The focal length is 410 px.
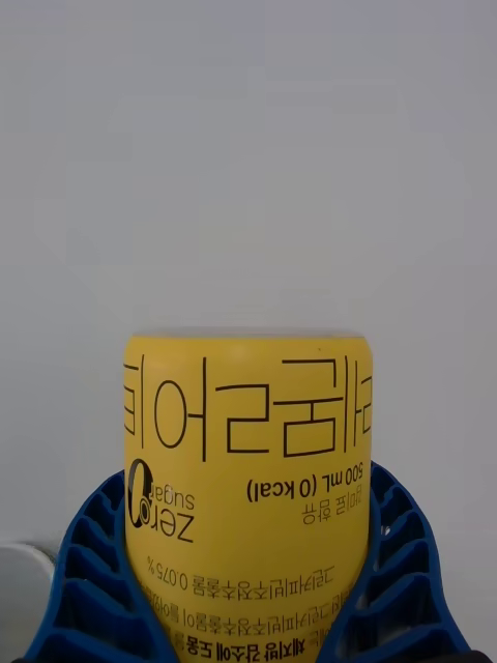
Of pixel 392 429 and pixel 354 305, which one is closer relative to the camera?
pixel 354 305

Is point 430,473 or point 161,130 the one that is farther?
point 430,473

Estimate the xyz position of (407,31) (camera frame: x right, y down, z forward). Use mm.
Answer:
(85, -159, 211)

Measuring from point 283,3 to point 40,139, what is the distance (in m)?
0.157

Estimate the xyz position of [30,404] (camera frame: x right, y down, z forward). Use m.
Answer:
(-0.153, 0.050, 0.289)

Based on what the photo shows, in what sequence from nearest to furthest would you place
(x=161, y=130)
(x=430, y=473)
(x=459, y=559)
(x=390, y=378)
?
1. (x=161, y=130)
2. (x=390, y=378)
3. (x=430, y=473)
4. (x=459, y=559)

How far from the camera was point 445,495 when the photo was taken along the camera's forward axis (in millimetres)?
285

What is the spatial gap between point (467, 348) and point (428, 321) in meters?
0.031

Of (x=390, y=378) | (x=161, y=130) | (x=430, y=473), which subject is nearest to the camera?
(x=161, y=130)

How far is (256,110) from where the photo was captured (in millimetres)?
227

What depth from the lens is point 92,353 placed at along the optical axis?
0.270m

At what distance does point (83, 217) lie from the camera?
0.819ft

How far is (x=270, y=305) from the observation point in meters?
0.249

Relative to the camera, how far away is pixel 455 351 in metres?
0.245

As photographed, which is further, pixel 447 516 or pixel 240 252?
pixel 447 516

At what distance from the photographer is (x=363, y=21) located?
8.35 inches

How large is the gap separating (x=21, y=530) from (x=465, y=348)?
0.371 m

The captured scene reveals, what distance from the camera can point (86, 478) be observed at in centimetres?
30.9

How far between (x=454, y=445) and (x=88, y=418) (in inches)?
9.90

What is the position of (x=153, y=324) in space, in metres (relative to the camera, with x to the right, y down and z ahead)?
(-0.058, -0.006, 0.262)

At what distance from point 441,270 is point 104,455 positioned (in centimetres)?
25.9

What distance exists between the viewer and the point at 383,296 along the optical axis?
0.786 ft

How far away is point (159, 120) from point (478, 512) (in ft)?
1.102
